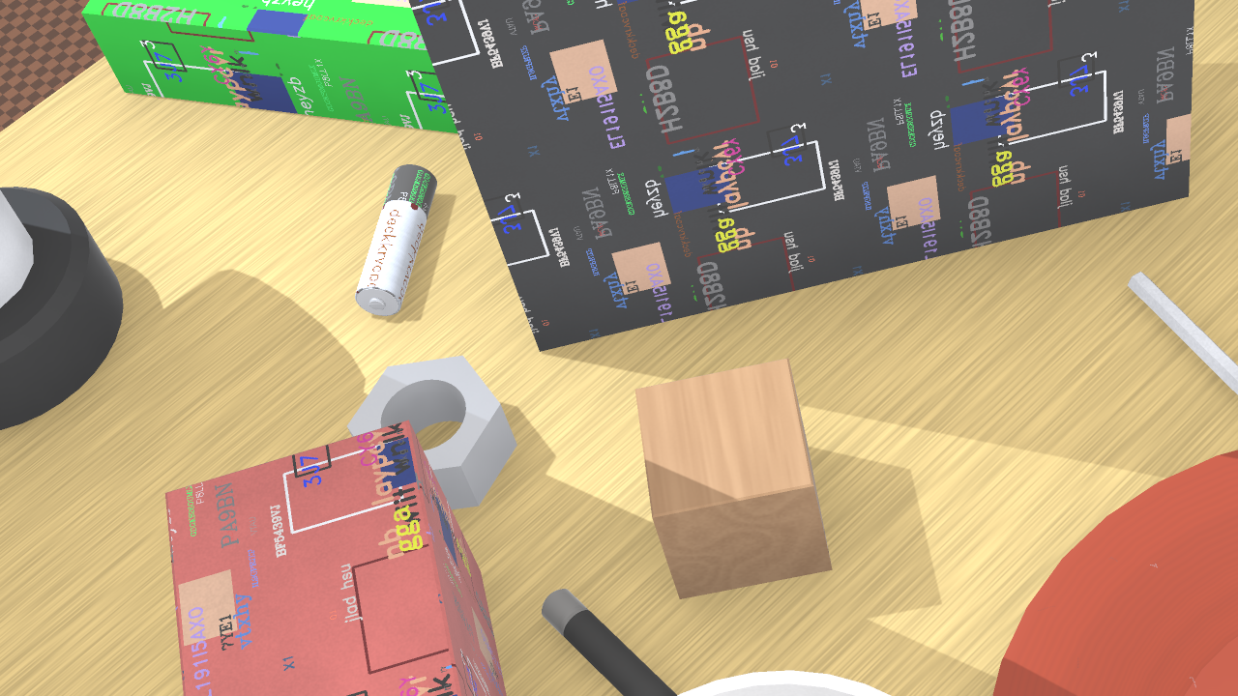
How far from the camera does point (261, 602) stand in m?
0.48

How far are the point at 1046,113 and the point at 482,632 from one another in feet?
0.68

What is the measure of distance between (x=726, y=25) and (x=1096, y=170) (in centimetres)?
12.8

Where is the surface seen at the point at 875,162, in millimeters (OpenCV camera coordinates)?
(70, -51, 564)

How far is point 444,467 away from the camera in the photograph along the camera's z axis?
562 millimetres

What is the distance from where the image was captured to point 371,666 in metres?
0.46

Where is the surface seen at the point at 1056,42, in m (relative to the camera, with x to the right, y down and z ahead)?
(0.115, -0.080, 0.538)

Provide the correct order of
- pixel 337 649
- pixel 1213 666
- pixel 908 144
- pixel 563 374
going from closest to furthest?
pixel 337 649 → pixel 1213 666 → pixel 908 144 → pixel 563 374

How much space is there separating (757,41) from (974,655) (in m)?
0.17

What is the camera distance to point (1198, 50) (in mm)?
628

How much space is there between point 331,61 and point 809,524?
0.24 m

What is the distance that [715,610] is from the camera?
541 millimetres

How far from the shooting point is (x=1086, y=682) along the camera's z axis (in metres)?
0.49

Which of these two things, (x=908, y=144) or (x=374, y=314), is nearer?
(x=908, y=144)

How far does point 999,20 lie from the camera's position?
529mm

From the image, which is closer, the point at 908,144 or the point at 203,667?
the point at 203,667

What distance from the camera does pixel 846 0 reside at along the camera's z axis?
517 mm
